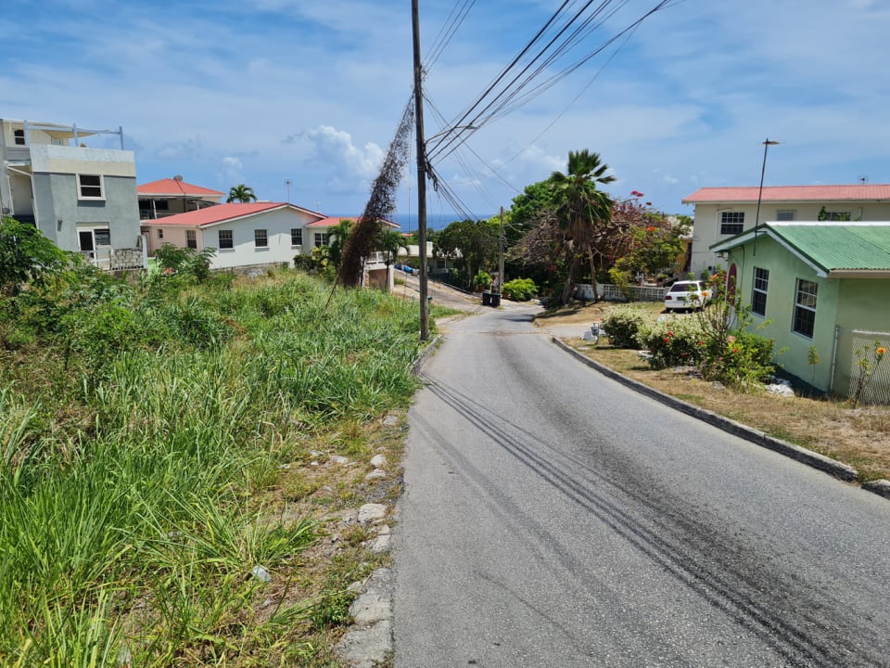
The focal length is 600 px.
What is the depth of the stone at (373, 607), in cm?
497.3
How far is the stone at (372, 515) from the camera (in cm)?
694.1
